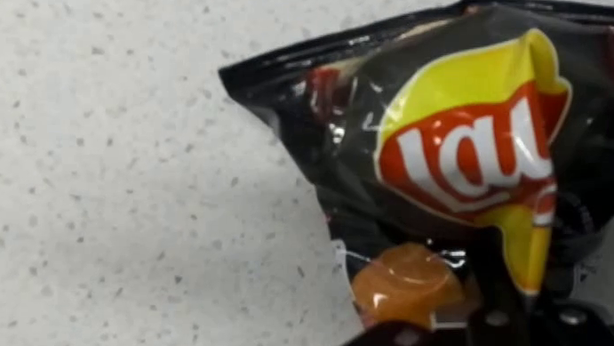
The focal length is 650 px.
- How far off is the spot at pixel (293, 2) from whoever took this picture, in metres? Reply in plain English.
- The depth of the spot at pixel (293, 2) is 0.192 m.
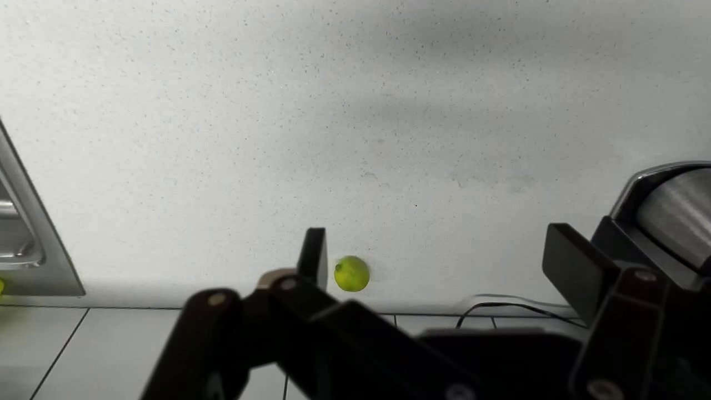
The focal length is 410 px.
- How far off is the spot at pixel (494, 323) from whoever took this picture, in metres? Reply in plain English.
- The depth of the spot at pixel (494, 323) is 0.828 m.
